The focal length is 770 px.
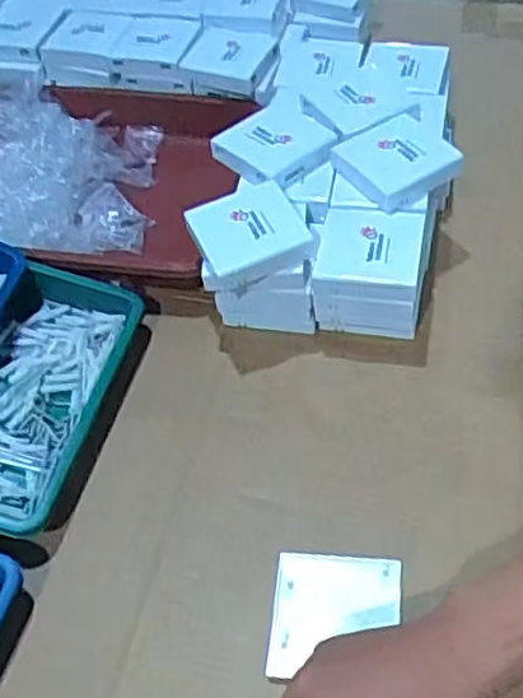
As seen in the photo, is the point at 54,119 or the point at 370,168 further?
the point at 54,119

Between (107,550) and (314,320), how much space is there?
0.259 meters

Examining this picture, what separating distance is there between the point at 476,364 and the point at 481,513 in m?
0.138

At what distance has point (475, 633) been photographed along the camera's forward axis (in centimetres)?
41.0

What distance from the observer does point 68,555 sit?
581 mm

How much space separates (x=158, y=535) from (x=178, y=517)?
20mm

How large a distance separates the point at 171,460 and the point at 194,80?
17.06 inches

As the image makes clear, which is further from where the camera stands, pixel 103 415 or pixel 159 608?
pixel 103 415

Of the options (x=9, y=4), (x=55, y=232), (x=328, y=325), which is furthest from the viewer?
(x=9, y=4)

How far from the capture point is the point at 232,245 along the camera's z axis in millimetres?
629

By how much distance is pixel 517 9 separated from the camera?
3.231ft

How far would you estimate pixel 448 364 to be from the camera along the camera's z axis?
2.154 ft

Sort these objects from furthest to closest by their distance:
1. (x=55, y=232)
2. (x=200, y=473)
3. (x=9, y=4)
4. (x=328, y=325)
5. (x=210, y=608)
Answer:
1. (x=9, y=4)
2. (x=55, y=232)
3. (x=328, y=325)
4. (x=200, y=473)
5. (x=210, y=608)

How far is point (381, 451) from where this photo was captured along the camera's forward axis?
2.017 feet

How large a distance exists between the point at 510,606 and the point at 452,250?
0.400 meters

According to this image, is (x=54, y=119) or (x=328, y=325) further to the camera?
(x=54, y=119)

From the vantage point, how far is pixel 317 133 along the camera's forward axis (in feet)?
2.332

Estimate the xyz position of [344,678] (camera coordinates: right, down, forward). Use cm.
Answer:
(4.5, 17.7, 41.9)

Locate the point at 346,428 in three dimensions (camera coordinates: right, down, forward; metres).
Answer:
(0.070, 0.065, 0.632)

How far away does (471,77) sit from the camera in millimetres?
1059

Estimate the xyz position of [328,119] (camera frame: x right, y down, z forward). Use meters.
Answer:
(0.064, -0.217, 0.719)

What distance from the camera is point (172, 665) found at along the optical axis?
53.7 centimetres

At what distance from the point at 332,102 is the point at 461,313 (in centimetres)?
23.7
